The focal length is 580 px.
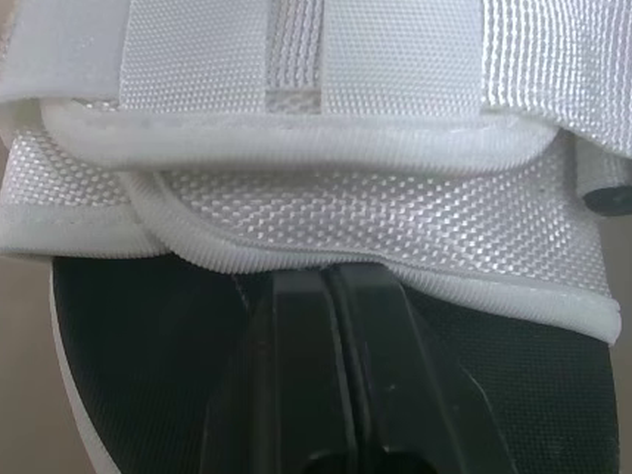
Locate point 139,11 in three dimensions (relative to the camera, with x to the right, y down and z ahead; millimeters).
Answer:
(-26, -34, 85)

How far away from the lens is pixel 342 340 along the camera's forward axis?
65 mm

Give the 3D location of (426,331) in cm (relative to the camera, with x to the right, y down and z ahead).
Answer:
(1.3, 1.1, 7.0)

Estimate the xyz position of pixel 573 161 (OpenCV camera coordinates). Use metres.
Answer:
(0.045, -0.013, 0.106)

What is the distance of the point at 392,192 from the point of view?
0.294ft

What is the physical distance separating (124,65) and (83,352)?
0.150 feet

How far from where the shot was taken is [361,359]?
0.205 feet

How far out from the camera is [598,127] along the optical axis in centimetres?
8.5

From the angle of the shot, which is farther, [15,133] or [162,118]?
[15,133]

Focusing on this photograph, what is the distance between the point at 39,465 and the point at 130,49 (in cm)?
6.8

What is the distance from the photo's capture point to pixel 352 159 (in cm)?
7.8

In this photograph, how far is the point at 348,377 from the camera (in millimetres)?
61

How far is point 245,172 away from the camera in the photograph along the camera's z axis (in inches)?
3.46

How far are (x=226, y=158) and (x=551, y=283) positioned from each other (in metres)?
0.06

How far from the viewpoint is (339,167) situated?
8.4 centimetres

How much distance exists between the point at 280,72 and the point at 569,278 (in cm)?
6.0

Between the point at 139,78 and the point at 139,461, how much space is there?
2.21 inches

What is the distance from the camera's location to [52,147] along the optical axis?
100 mm

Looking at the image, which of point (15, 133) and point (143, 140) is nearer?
point (143, 140)
